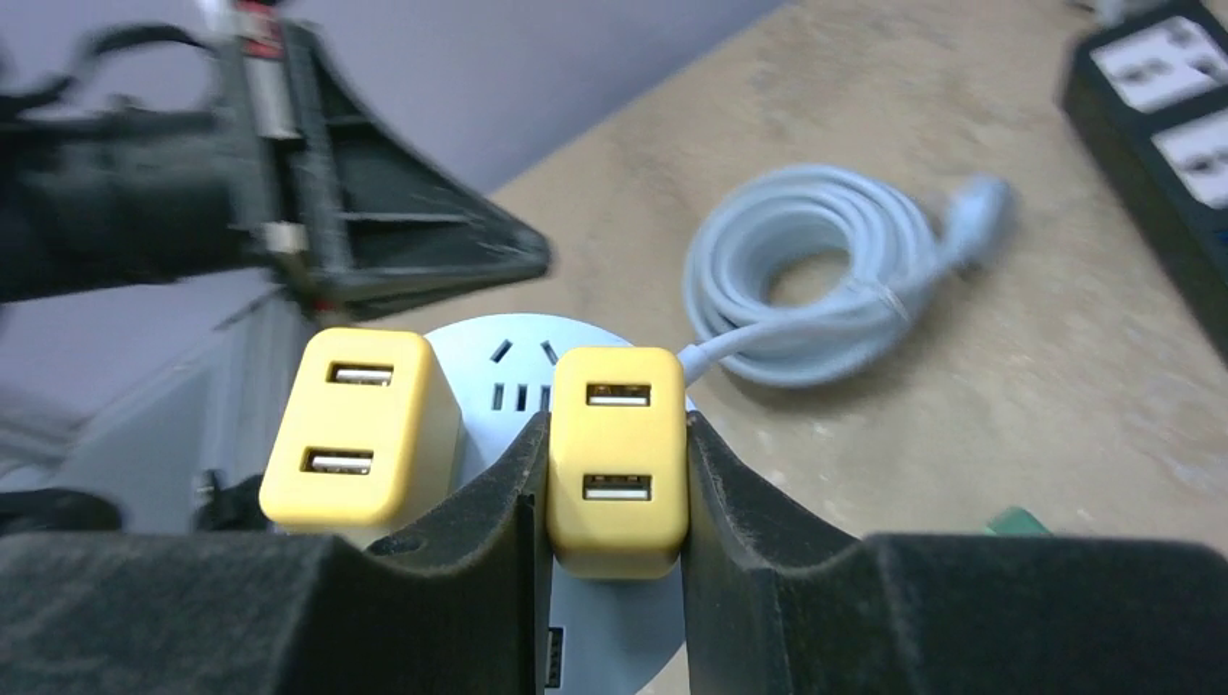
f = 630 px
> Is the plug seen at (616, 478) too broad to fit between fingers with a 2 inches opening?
Nope
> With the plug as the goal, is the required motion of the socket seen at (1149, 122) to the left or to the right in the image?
Left
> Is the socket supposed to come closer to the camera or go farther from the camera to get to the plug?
Closer
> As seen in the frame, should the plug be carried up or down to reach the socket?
Up
